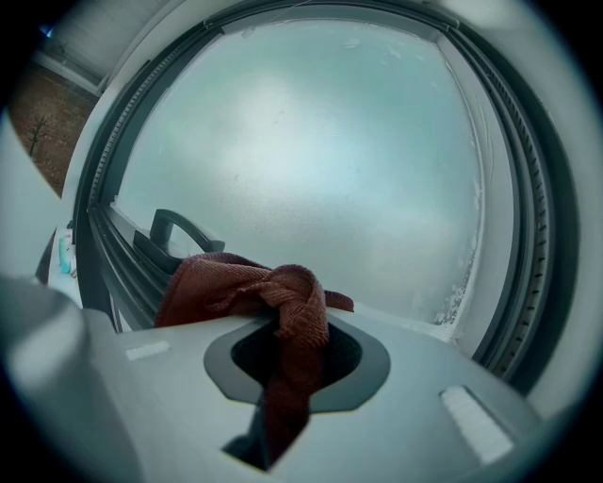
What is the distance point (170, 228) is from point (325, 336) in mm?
195

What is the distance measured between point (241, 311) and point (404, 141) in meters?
0.23

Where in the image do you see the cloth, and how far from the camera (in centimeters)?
(283, 302), 7.6 centimeters

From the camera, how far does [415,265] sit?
119 millimetres

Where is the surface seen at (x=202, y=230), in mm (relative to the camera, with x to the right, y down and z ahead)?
(-79, -5, 100)

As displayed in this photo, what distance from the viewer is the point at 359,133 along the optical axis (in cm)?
13.1

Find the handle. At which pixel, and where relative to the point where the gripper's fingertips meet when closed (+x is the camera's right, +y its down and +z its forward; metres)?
[174, 229], offset (-0.154, -0.062, 0.039)

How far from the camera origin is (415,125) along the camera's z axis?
12.1cm

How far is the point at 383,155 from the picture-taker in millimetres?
127

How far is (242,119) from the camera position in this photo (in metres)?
0.15

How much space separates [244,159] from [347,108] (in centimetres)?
14.0

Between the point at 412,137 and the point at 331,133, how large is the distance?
9.9 cm

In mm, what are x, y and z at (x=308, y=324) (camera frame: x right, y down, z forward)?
(4, 46, 68)

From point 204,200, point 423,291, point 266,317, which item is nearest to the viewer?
point 266,317

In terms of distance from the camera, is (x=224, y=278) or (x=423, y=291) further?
(x=423, y=291)

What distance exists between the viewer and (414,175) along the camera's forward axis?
0.12 meters

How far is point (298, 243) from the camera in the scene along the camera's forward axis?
0.445ft

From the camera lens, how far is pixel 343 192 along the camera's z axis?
0.13 metres
